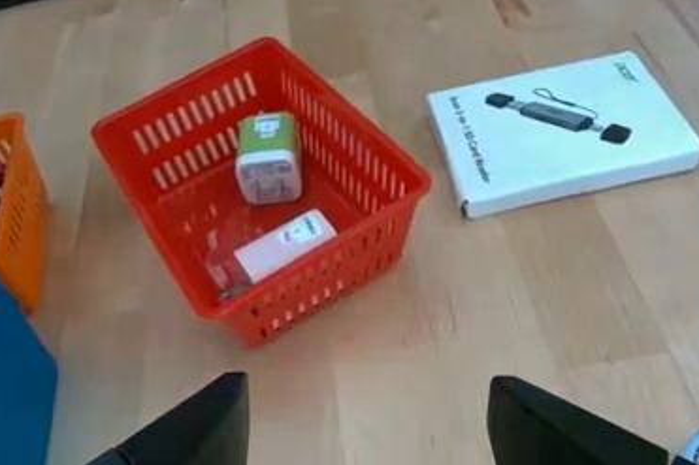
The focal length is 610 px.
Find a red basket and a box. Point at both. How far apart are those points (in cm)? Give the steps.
Red basket: pixel (166, 140), depth ~ 34.5 cm
Box: pixel (554, 132), depth ~ 31.6 cm
Difference in the image plane ~ 20.8 cm
Depth difference = 34.5 - 31.6 = 2.9 cm
Total distance = sqrt(difference in the image plane**2 + depth difference**2) = sqrt(20.8**2 + 2.9**2) = 21.0 cm
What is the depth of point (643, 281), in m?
0.274
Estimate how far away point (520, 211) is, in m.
0.310
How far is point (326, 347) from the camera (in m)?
0.287
